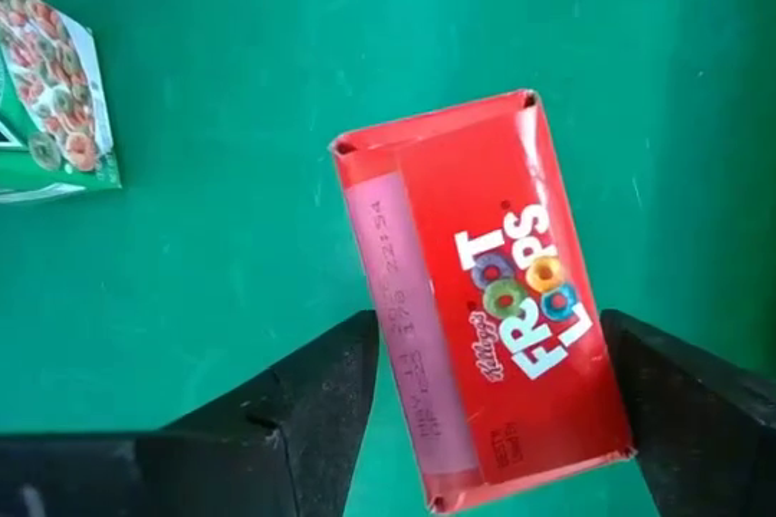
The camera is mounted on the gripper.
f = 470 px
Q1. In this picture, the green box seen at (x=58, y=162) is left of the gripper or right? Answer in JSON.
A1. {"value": "left"}

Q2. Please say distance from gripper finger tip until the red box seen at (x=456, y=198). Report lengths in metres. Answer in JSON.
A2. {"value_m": 0.04}

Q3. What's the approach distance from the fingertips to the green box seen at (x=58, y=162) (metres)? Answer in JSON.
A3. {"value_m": 0.08}

